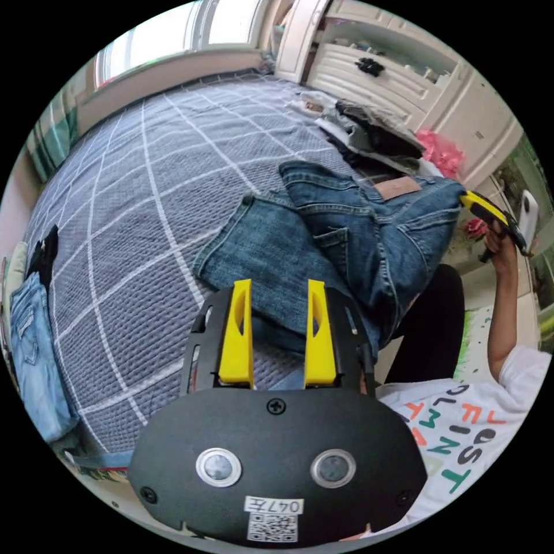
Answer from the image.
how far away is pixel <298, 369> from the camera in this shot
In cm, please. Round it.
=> About 24 cm from the camera.
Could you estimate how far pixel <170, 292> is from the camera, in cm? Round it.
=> About 24 cm from the camera.
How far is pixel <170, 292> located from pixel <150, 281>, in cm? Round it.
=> roughly 5 cm
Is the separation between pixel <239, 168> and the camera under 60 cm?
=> yes
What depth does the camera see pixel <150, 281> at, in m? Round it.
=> Looks like 0.24 m.
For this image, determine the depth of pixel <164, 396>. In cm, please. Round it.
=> 18 cm.
